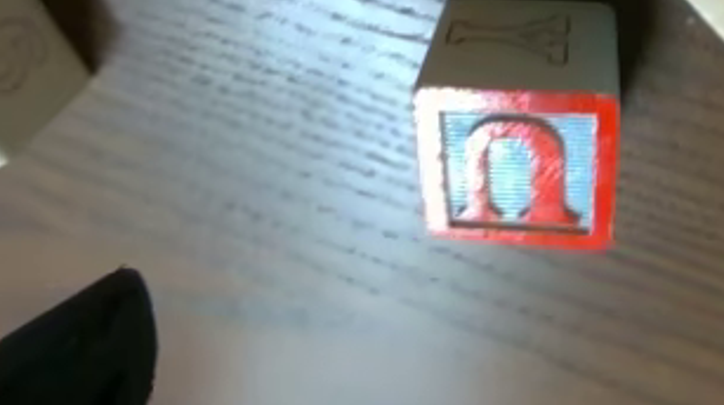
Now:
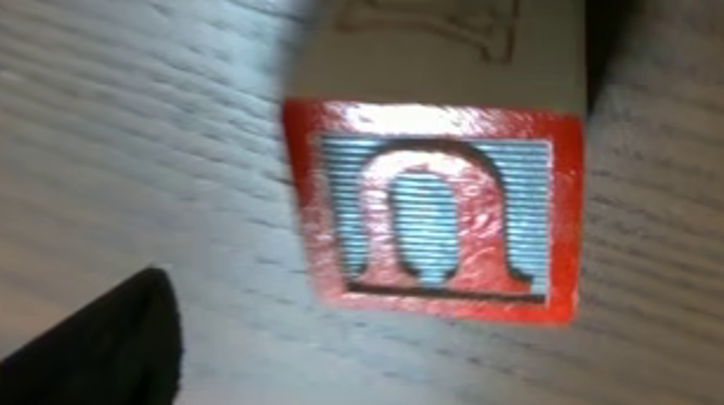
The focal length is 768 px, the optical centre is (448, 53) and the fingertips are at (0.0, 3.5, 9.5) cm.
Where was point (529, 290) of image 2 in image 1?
[578, 224]
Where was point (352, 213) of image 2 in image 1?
[458, 167]
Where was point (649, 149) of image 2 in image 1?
[663, 135]
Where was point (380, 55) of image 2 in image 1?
[477, 60]
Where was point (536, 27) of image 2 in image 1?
[583, 42]
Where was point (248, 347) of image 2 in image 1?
[342, 297]
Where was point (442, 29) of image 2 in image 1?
[518, 43]
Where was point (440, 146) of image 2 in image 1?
[521, 119]
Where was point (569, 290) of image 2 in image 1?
[607, 223]
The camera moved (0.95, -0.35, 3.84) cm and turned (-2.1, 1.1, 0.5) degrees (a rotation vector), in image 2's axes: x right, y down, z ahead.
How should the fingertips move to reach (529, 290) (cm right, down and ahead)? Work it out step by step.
Match in image 1: (578, 224)
Lens distortion: small
With the camera's turn undone = (578, 224) rotated by (2.1, -1.1, -0.5) degrees = (563, 193)
Shift in y = 193 − 290 = -97 px
Pixels from centre = 193 − 53 = 140 px
Depth = (focal length × move down − pixels from centre × move ahead) / shift = (768 × (-0.35) − 140 × 3.84) / (-97) = (-268.8 − 537.6) / (-97) = -806.4 / (-97) = 8.3 cm
Right of the camera = (x − centre x) × depth / focal length = (529 − 448) × 8.3 / 768 = 0.9 cm
Down from the camera = (y − centre y) × depth / focal length = (290 − 53) × 8.3 / 768 = 2.6 cm
Offset = (right, down, depth) − fingertips = (0.9, 2.6, 8.3) − (0.0, 3.5, 9.5) = (0.9, -0.9, -1.2) cm
If I closed now, would that point be between the fingertips? maybe
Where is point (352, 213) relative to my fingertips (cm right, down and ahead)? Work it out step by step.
Match in image 1: (458, 167)
Lens distortion: small
With the camera's turn undone = (458, 167) rotated by (2.1, -1.1, -0.5) degrees = (444, 138)
Shift in x = 444 − 352 = 92 px
Pixels from centre = 444 − 448 = -4 px
Depth = (focal length × move right − pixels from centre × move ahead) / shift = (768 × 0.95 − (-4) × 3.84) / 92 = (729.6 − (-15.36)) / 92 = 744.96 / 92 = 8.1 cm
Right of the camera = (x − centre x) × depth / focal length = (352 − 448) × 8.1 / 768 = -1.0 cm
Down from the camera = (y − centre y) × depth / focal length = (213 − 53) × 8.1 / 768 = 1.7 cm
Offset = (right, down, depth) − fingertips = (-1.0, 1.7, 8.1) − (0.0, 3.5, 9.5) = (-1.0, -1.8, -1.4) cm
If I closed now, would that point be between the fingertips? no
